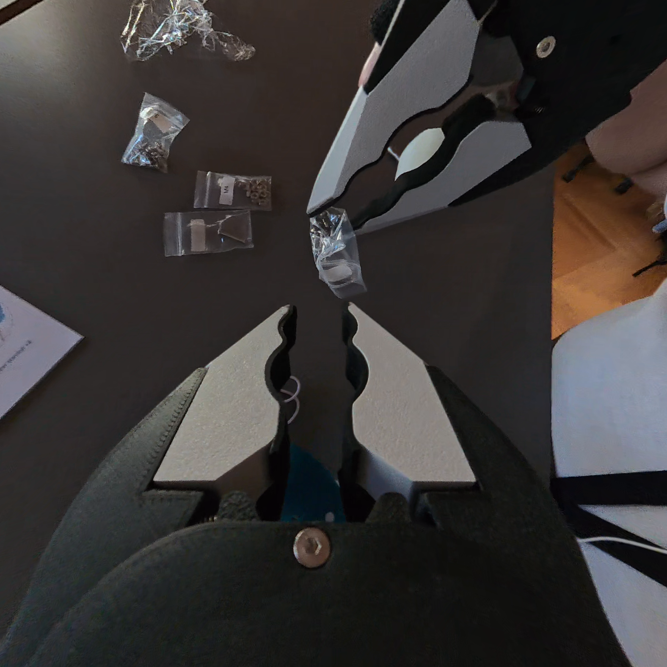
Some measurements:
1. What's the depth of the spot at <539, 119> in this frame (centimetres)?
About 13.3 centimetres.
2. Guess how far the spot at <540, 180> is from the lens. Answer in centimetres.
About 32.6 centimetres.
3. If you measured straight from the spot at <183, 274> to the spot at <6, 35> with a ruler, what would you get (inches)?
About 13.3 inches.
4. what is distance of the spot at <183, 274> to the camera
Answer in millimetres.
About 216 millimetres.
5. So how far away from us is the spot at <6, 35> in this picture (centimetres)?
About 28.9 centimetres.
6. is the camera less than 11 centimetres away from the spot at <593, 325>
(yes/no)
No.
